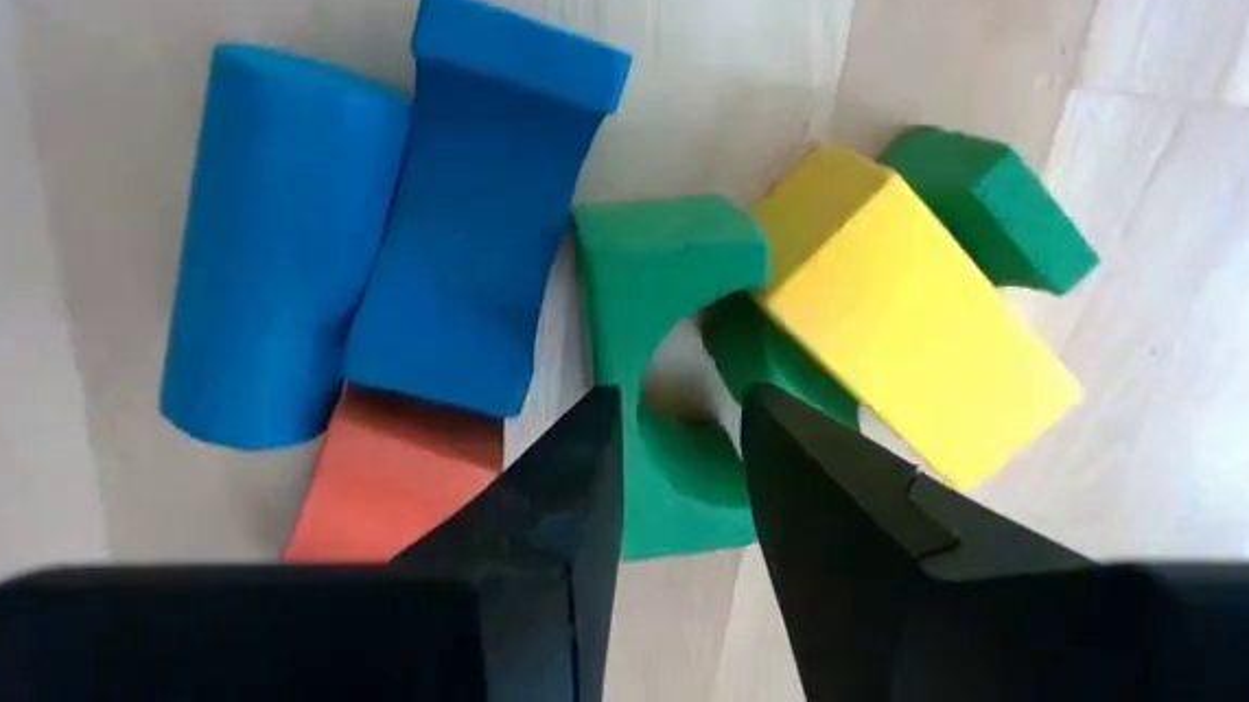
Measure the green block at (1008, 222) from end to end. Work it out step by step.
Real span ≈ 3.8 cm
Edges: (920, 127), (1069, 288)
Span in pixels = sqrt((1069 - 920)^2 + (288 - 127)^2) = 219 px
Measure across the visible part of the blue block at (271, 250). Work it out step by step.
Real span ≈ 2.9 cm
Edges: (185, 236), (370, 267)
Span in pixels = sqrt((370 - 185)^2 + (267 - 236)^2) = 188 px
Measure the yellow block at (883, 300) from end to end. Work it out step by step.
Real span ≈ 6.6 cm
Edges: (782, 185), (1015, 451)
Span in pixels = sqrt((1015 - 782)^2 + (451 - 185)^2) = 354 px
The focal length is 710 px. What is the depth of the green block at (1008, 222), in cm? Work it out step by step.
Distance from the camera = focal length * real span / span in pixels = 710 * 3.8 / 219 = 12.3 cm
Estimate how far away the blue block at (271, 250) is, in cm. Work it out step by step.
Distance from the camera = focal length * real span / span in pixels = 710 * 2.9 / 188 = 11.0 cm
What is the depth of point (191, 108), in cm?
12.1
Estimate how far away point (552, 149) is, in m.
0.109
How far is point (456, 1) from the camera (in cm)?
9.4
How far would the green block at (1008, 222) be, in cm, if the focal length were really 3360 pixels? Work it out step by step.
Distance from the camera = focal length * real span / span in pixels = 3360 * 3.8 / 219 = 58.3 cm
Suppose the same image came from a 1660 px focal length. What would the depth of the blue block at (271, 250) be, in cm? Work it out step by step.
Distance from the camera = focal length * real span / span in pixels = 1660 * 2.9 / 188 = 25.6 cm
